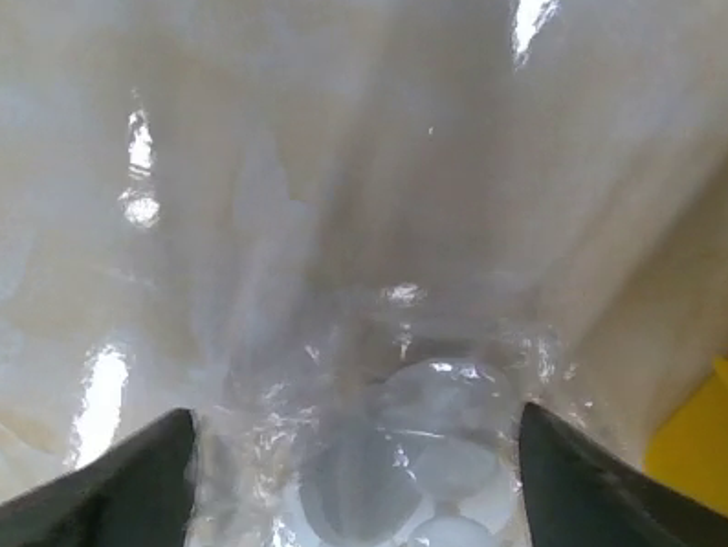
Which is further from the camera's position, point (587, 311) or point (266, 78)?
point (587, 311)

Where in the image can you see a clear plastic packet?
(386, 511)

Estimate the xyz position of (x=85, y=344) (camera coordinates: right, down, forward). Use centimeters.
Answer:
(-5.9, 1.5, 15.2)

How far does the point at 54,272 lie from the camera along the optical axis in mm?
144

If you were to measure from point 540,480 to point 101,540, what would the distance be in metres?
0.075

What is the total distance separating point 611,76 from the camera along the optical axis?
0.129 metres

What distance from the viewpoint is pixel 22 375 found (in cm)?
15.6

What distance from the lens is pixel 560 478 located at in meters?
0.114

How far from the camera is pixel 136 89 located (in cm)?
12.8

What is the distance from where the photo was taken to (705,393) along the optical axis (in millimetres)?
160

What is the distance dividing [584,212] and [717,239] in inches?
1.17

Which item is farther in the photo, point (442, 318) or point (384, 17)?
point (442, 318)

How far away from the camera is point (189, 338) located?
15.3cm

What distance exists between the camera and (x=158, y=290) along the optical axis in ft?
0.482

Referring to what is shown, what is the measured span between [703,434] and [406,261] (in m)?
0.077

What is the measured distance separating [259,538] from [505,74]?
0.421 feet

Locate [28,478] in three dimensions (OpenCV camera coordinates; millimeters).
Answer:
(-81, 49, 170)
